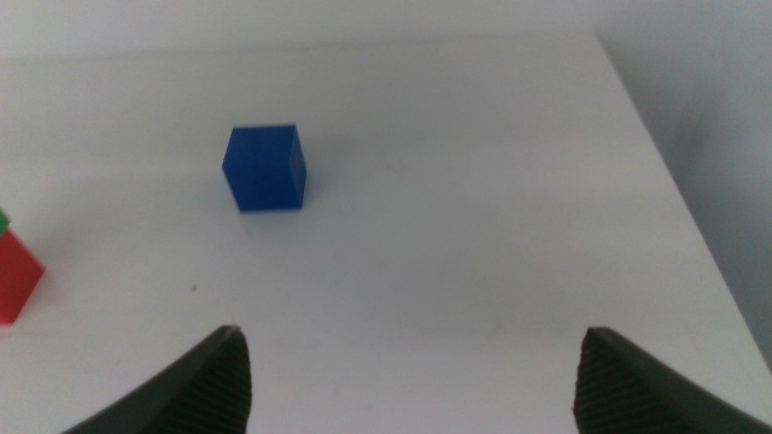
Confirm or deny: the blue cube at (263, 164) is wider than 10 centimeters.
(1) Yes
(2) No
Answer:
(2)
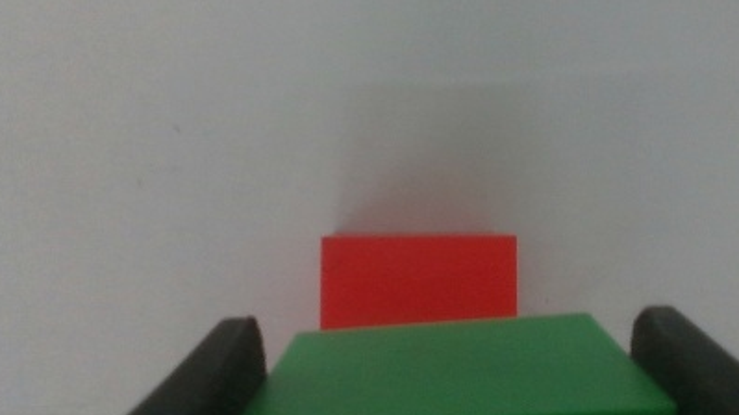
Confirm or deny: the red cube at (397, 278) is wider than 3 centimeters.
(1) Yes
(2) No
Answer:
(2)
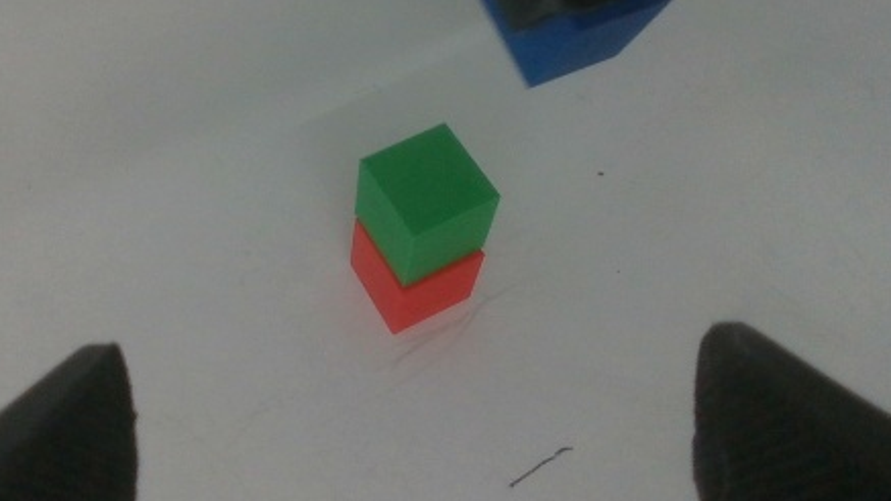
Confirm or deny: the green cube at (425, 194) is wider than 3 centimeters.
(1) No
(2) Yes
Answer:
(2)
